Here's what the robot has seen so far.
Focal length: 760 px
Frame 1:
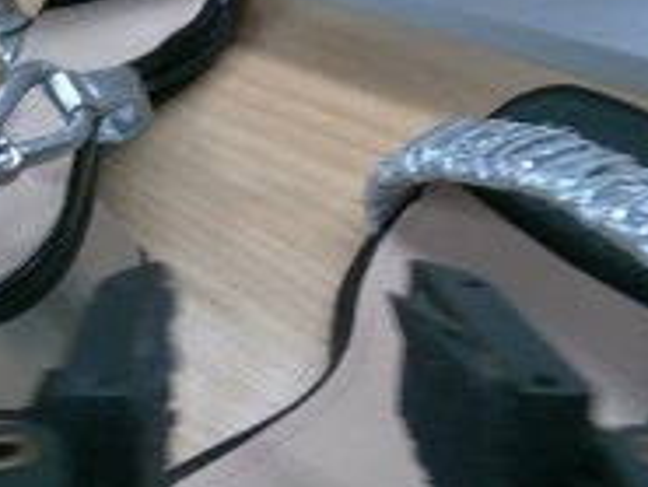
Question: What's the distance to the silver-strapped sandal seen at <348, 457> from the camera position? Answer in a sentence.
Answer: In camera coordinates, the silver-strapped sandal seen at <348, 457> has a depth of 14.8 cm.

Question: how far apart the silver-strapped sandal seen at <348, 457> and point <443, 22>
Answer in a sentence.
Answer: The distance separating the silver-strapped sandal seen at <348, 457> and point <443, 22> is roughly 18.6 cm.

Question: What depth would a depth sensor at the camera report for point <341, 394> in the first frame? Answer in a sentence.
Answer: Looking through the camera, point <341, 394> in the first frame is about 16.3 cm away.

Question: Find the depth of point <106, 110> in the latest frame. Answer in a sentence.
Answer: The distance between the lens and point <106, 110> in the latest frame is 17.4 cm.

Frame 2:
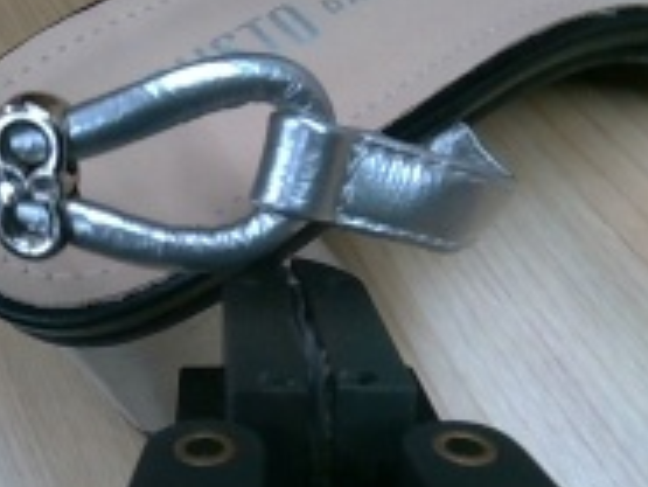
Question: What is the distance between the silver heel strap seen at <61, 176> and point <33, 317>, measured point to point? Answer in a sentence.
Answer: The straight-line distance between the silver heel strap seen at <61, 176> and point <33, 317> is 3.8 cm.

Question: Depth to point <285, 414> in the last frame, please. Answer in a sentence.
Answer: From the lens, point <285, 414> in the last frame is about 7.8 cm away.

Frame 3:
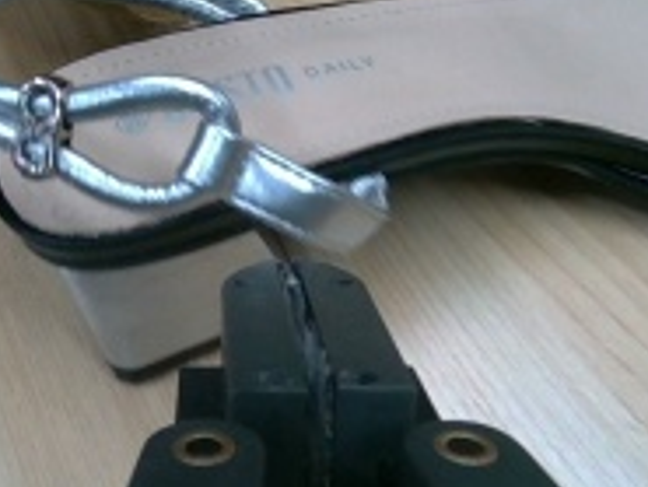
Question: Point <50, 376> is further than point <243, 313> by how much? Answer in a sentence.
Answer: The extra depth of point <50, 376> over point <243, 313> is 8.1 cm.

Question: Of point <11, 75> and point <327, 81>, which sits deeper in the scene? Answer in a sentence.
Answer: From the camera's viewpoint, the farther of point <11, 75> and point <327, 81> is point <11, 75>.

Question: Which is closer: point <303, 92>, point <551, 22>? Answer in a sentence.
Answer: Of the two, point <303, 92> and point <551, 22>, the one nearest the camera is point <303, 92>.

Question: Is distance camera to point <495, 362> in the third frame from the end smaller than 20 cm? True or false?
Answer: true

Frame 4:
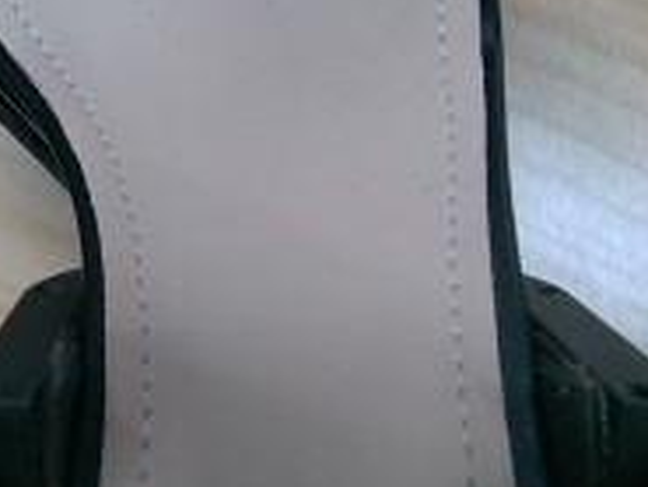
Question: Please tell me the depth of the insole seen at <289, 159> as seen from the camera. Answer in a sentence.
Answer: The camera sees the insole seen at <289, 159> at a depth of 8.3 cm.

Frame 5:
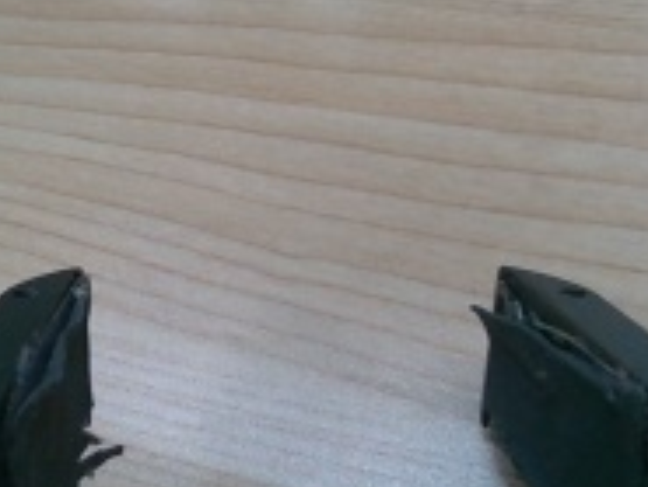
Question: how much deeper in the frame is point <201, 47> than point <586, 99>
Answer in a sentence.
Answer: The depth gap between point <586, 99> and the farther point <201, 47> is 3.3 cm.

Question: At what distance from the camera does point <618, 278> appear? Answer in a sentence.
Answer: Judging by eye, point <618, 278> is 12.3 cm from the camera.

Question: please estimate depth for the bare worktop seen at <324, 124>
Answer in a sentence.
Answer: The depth of the bare worktop seen at <324, 124> is 15.4 cm.

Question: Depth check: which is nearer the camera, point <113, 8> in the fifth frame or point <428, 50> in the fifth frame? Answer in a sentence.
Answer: Depth-wise, of point <113, 8> in the fifth frame and point <428, 50> in the fifth frame, the nearer is point <428, 50> in the fifth frame.

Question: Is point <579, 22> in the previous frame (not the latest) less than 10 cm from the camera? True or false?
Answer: false

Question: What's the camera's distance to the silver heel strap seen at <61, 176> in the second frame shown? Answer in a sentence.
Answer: Along the camera's viewing axis, the silver heel strap seen at <61, 176> in the second frame shown is 8.1 cm out.

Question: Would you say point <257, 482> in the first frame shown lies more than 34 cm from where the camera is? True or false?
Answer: false

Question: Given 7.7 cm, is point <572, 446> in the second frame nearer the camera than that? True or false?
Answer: false

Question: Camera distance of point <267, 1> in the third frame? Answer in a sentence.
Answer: Seen from the camera, point <267, 1> in the third frame lies at a depth of 23.6 cm.

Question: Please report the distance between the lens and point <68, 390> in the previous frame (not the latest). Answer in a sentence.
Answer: The estimated depth of point <68, 390> in the previous frame (not the latest) from the camera is 7.5 cm.

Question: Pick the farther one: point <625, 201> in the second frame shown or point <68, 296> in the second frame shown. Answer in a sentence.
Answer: Of point <625, 201> in the second frame shown and point <68, 296> in the second frame shown, the one with the larger depth is point <625, 201> in the second frame shown.

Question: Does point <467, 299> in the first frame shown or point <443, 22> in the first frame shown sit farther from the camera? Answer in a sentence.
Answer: Of the pair point <467, 299> in the first frame shown and point <443, 22> in the first frame shown, the one farther out is point <443, 22> in the first frame shown.

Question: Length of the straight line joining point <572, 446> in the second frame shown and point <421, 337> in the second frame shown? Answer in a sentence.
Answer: The real-world distance between point <572, 446> in the second frame shown and point <421, 337> in the second frame shown is approximately 3.1 cm.

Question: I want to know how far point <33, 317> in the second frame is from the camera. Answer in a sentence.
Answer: Measured from the camera, point <33, 317> in the second frame is 11.0 cm away.

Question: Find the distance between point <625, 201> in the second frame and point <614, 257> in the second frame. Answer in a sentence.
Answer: The estimated distance from point <614, 257> in the second frame to point <625, 201> in the second frame is 1.2 cm.

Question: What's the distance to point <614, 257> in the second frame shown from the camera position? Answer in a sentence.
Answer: The estimated depth of point <614, 257> in the second frame shown from the camera is 14.9 cm.

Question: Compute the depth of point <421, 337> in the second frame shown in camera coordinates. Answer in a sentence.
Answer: Point <421, 337> in the second frame shown is at a depth of 14.5 cm.

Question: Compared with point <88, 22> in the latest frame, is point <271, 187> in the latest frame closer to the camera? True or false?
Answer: true

